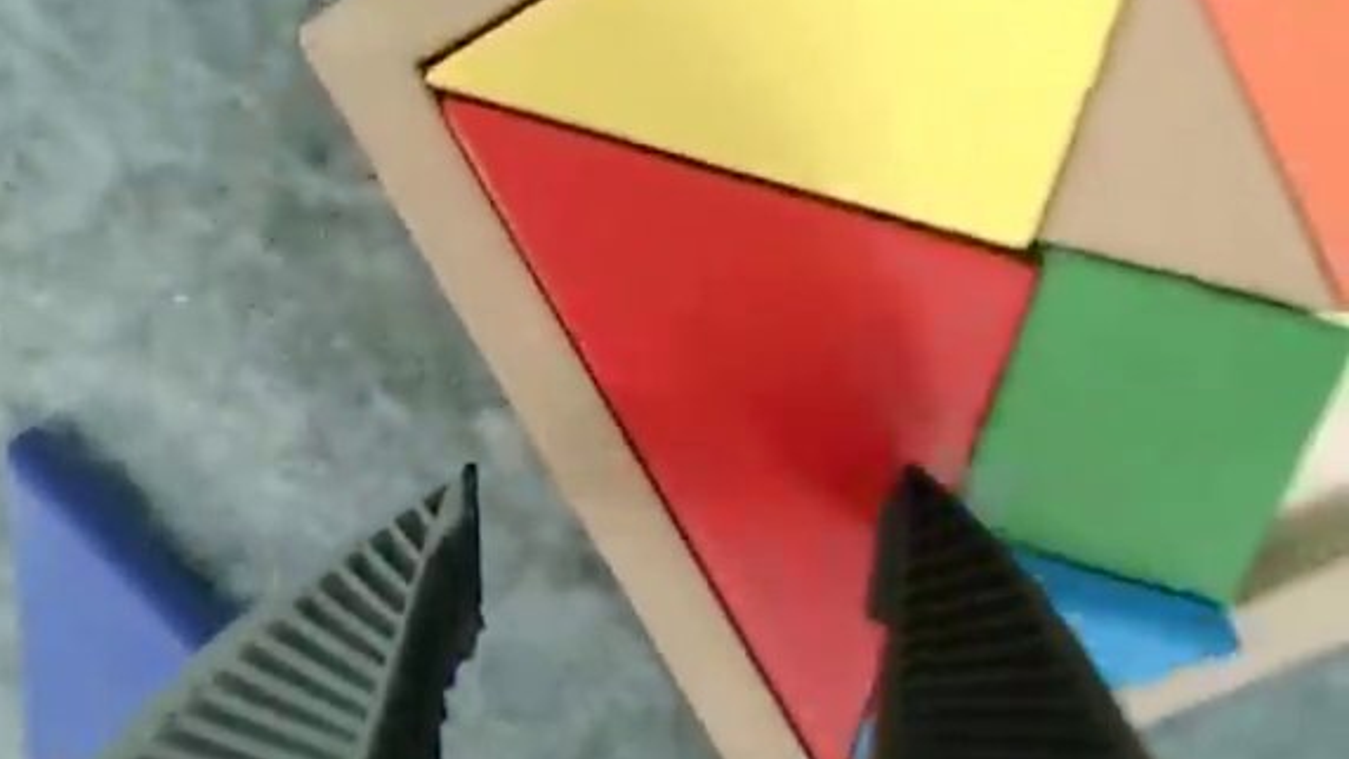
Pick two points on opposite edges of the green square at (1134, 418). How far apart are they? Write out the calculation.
Actual span ≈ 3.5 cm
Edge pixels: (1005, 375), (1291, 471)
Span in pixels = sqrt((1291 - 1005)^2 + (471 - 375)^2) = 302 px
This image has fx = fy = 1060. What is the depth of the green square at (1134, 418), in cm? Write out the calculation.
Distance from the camera = focal length * actual span / span in pixels = 1060 * 3.5 / 302 = 12.3 cm
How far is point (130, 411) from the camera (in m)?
0.13
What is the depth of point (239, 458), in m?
0.13
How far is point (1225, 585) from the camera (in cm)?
12.5
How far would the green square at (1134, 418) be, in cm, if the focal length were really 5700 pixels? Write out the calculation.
Distance from the camera = focal length * actual span / span in pixels = 5700 * 3.5 / 302 = 66.1 cm
